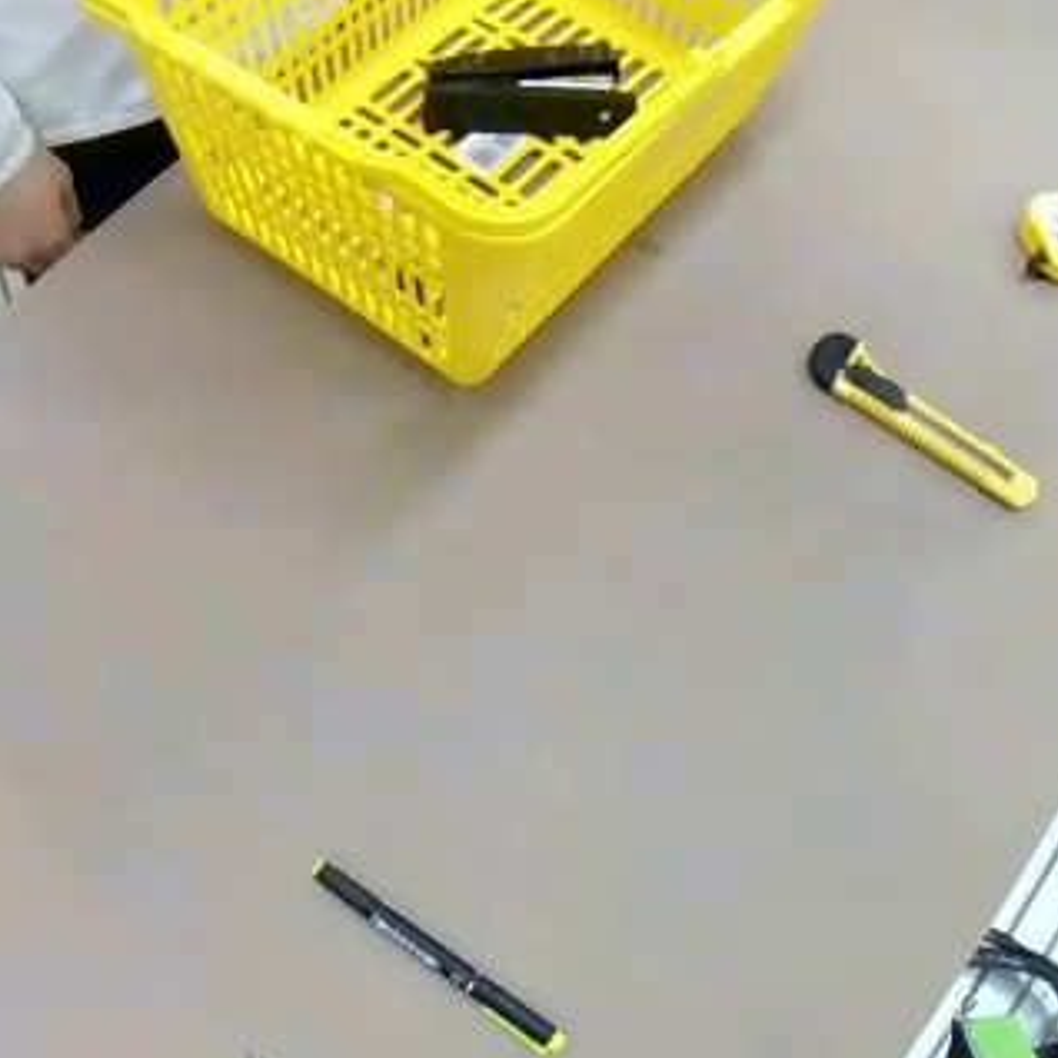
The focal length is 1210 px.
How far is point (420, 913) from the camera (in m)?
0.530
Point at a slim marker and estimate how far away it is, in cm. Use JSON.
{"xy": [440, 959], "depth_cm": 51.8}
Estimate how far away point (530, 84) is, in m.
0.625
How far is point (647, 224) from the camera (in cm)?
64.1
